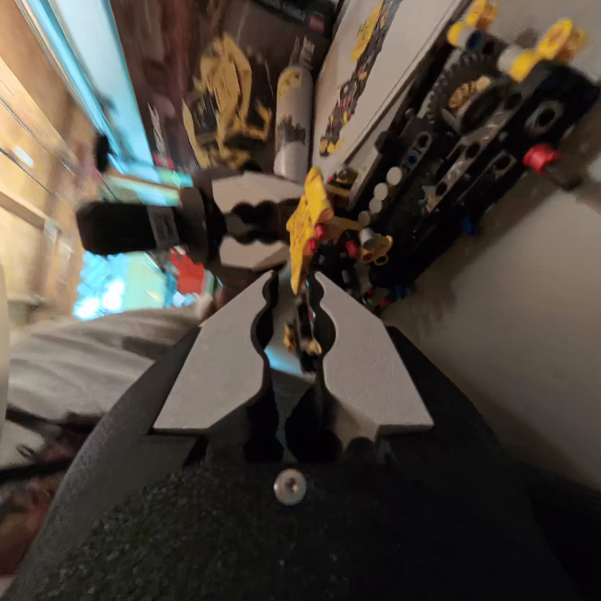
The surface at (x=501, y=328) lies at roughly 0.110 m from the camera.
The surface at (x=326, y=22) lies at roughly 0.343 m from the camera.
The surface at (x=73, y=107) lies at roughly 4.528 m from the camera.
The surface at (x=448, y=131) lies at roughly 0.121 m from the camera.
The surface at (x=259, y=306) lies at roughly 0.105 m from the camera.
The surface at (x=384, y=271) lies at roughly 0.146 m from the camera.
